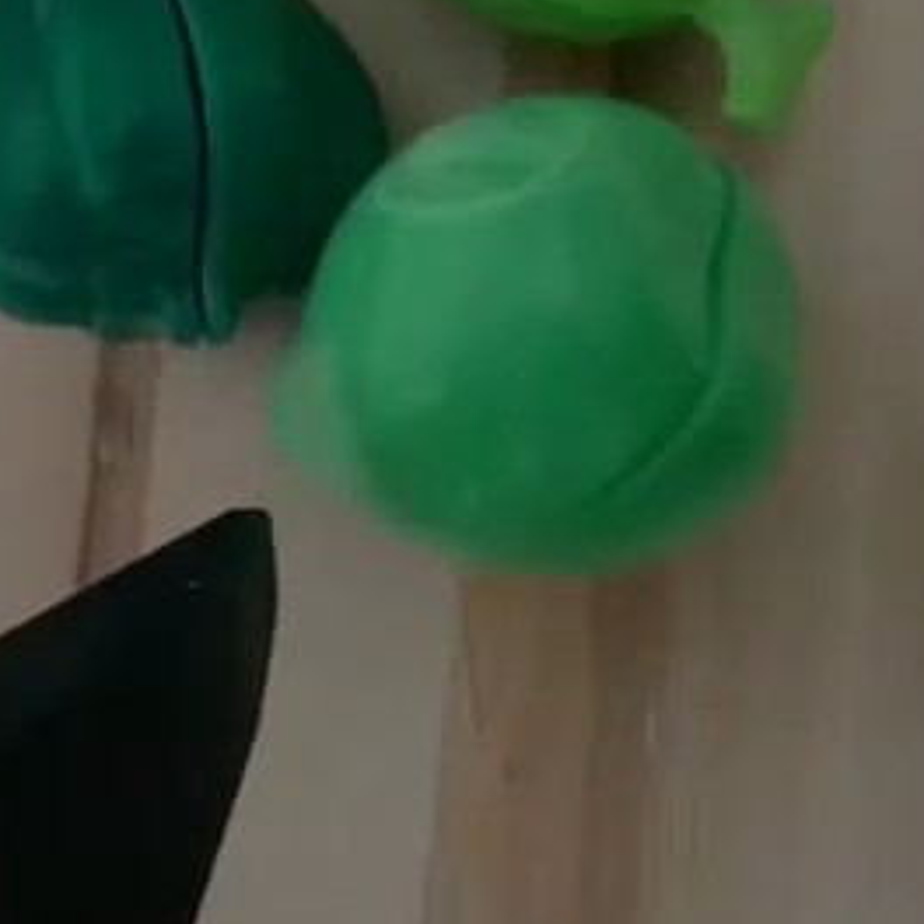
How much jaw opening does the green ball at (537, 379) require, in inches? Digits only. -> 2
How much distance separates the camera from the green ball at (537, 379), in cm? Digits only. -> 10
